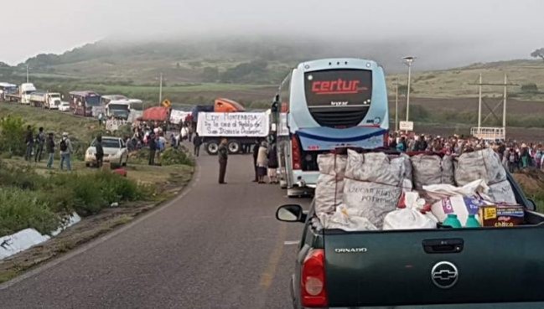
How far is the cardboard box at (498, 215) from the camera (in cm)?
623.0
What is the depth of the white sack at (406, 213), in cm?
610.2
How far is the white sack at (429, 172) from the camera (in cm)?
731.6
